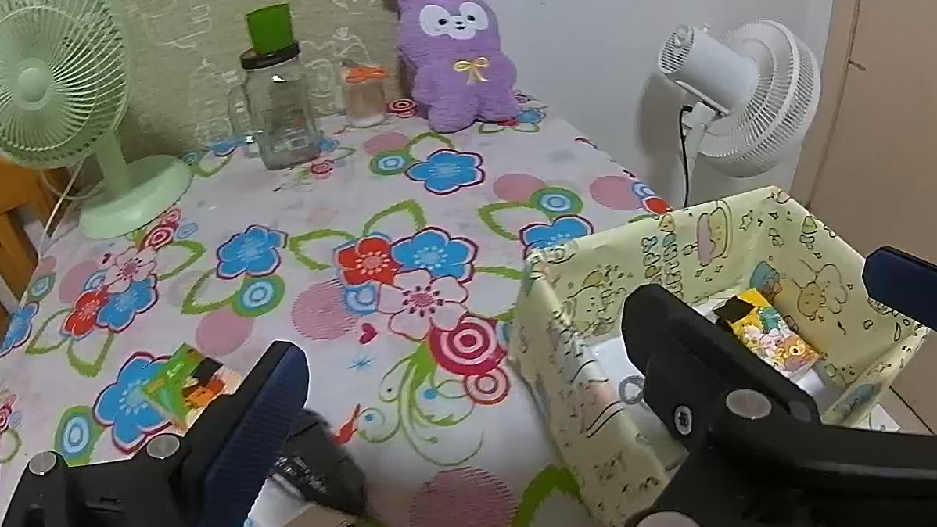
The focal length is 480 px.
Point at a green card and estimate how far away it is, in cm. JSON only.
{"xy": [181, 378], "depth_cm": 26.5}
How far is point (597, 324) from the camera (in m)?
0.286
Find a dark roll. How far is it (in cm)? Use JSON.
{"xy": [316, 457], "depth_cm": 21.9}
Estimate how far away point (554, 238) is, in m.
0.417
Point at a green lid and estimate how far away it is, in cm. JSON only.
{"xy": [271, 30], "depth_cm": 46.5}
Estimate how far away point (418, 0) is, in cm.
59.1
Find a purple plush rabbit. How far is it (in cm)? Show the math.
Location: (459, 50)
Opposite edges: (398, 63), (502, 44)
Apparent span = sqrt((502 - 398)^2 + (63 - 44)^2) = 106 px
Physical span ≈ 13.9 cm
Distance = focal length * physical span / apparent span = 480 * 13.9 / 106 = 62.9 cm
